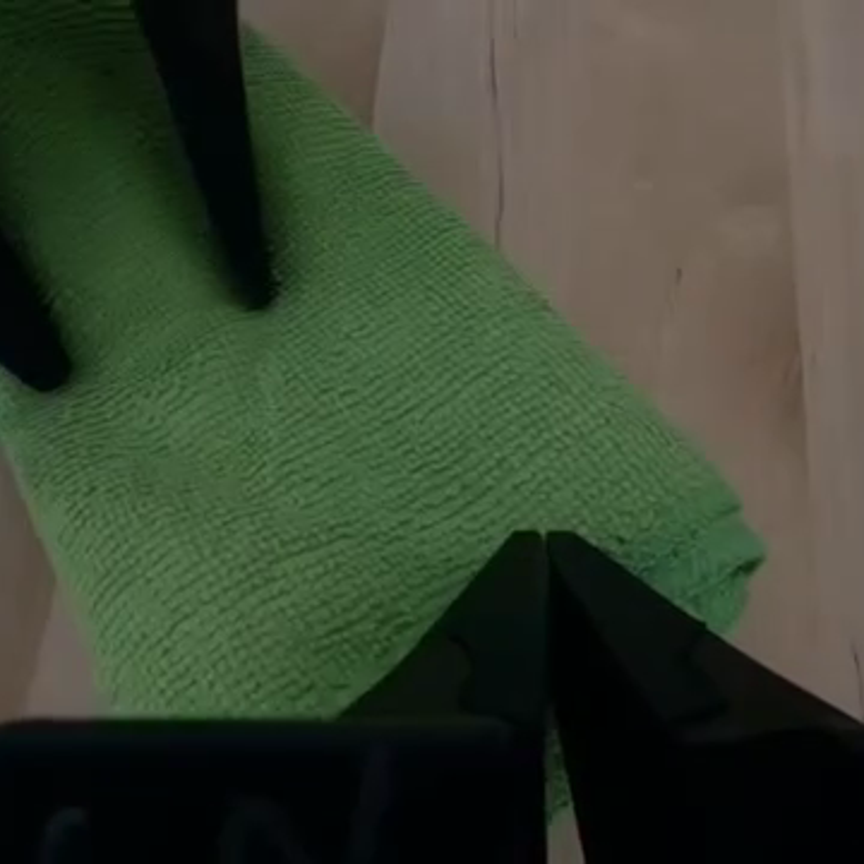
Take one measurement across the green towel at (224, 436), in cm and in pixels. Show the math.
Physical size ≈ 9.2 cm
Edges: (70, 593), (448, 210)
Apparent size = sqrt((448 - 70)^2 + (593 - 210)^2) = 538 px
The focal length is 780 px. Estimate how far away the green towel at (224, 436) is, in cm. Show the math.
Distance = focal length * physical size / apparent size = 780 * 9.2 / 538 = 13.3 cm
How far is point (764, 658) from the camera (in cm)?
14.3
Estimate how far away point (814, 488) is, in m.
0.153
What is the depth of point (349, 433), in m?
0.129
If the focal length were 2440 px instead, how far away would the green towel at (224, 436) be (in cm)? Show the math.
Distance = focal length * physical size / apparent size = 2440 * 9.2 / 538 = 41.7 cm
